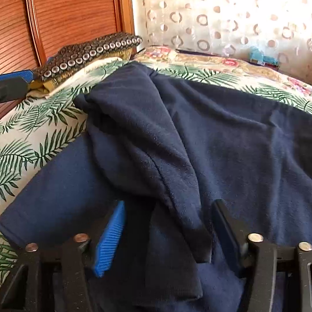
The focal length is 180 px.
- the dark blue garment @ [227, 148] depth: 16.0 centimetres
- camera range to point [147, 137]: 13.4 centimetres
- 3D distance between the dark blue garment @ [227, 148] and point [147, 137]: 7.9 centimetres
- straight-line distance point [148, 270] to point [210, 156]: 10.9 centimetres
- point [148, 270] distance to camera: 9.0 centimetres
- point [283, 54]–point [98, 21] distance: 174.8 centimetres
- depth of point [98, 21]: 91.2 centimetres
